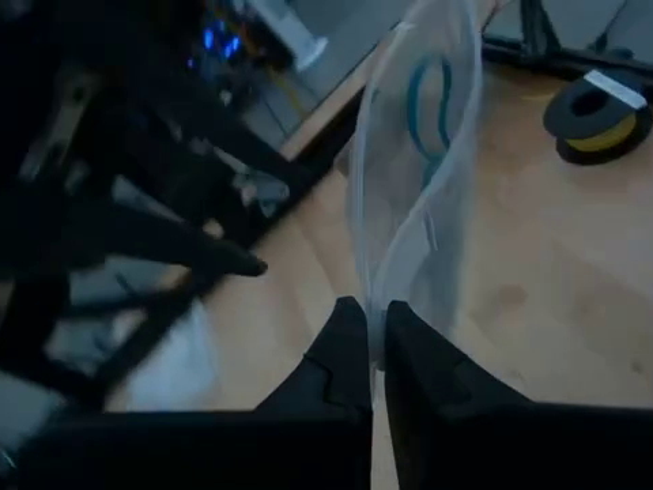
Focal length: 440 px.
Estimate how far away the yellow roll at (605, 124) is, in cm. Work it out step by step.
Actual size ≈ 6.9 cm
Edges: (580, 77), (621, 154)
Size in the image = √((621 - 580)² + (154 - 77)²) = 87 px
Distance = focal length · actual size / size in the image = 440 · 6.9 / 87 = 34.9 cm
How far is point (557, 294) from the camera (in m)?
0.306
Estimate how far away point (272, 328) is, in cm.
50.6
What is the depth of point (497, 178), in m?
0.401
